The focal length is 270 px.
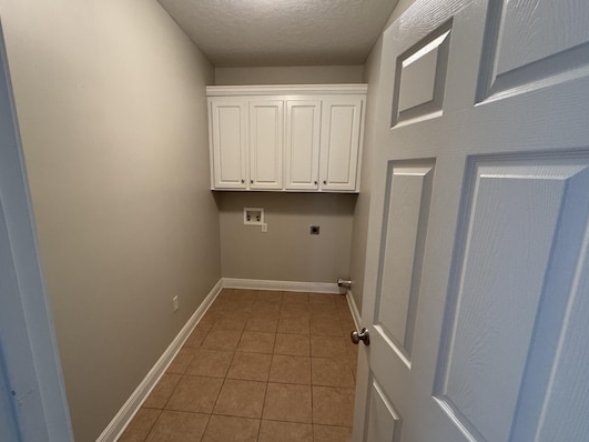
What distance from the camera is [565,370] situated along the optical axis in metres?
0.39

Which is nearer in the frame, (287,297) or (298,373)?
(298,373)

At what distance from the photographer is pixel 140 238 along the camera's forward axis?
64.1 inches

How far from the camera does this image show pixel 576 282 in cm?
38

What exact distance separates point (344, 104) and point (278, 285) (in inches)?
87.5

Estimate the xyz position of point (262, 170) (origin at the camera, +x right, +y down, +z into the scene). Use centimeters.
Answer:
(-37, -54, 292)

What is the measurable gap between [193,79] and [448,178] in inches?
99.5

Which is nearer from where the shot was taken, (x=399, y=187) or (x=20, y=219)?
(x=20, y=219)

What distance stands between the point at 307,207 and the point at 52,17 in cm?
257

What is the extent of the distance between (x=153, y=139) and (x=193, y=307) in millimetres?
1569

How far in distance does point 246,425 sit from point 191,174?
199cm

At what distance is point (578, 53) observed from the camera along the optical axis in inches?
15.5

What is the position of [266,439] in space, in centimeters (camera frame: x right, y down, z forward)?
(-17, 124, 147)

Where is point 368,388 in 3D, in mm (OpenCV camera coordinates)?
(273, 630, 1000)

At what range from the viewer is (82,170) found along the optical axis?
3.90 feet

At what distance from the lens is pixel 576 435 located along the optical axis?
1.21ft

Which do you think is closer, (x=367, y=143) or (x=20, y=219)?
(x=20, y=219)

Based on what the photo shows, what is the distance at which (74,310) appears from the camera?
3.74 ft

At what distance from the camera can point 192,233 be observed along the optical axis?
2.47 m

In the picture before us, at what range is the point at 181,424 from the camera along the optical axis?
152 centimetres

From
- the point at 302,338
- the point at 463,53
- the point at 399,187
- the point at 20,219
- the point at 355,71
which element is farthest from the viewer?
the point at 355,71

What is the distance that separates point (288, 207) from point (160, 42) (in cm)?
197

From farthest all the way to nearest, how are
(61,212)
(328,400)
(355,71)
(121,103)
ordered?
(355,71) > (328,400) > (121,103) > (61,212)
